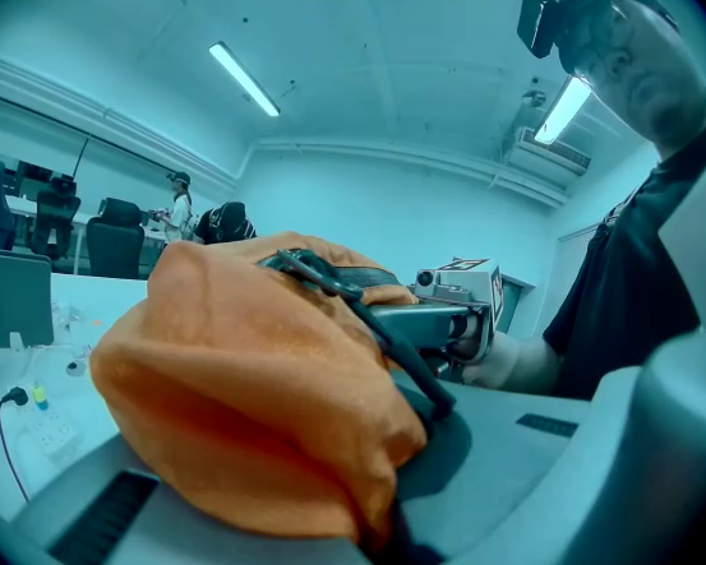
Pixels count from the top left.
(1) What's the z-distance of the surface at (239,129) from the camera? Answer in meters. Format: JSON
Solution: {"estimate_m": 2.36}
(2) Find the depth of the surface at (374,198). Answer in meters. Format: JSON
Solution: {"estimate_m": 2.38}
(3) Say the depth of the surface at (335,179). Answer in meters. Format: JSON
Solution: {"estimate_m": 2.49}
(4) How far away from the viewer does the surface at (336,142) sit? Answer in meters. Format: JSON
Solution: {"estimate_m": 2.27}
